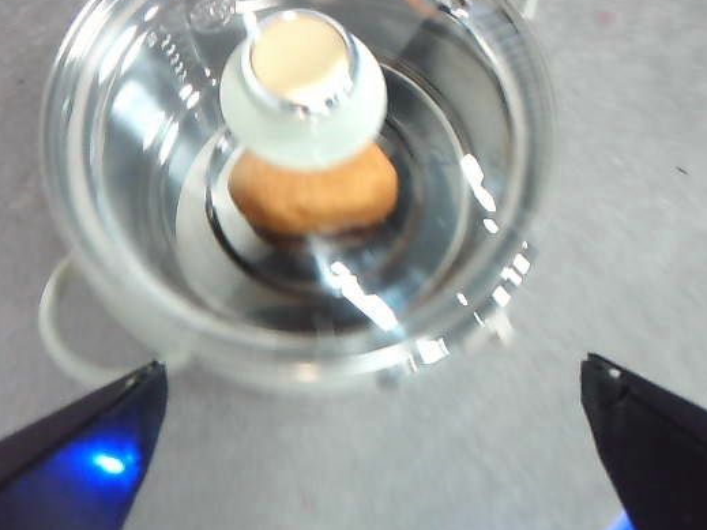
the lid at (476, 130) distance from point (390, 408) ... 18.6 cm.
range delta point (566, 399) minus the lid at (476, 130) ... 5.5 cm.
viewer distance to point (390, 408) ... 40.8 cm.
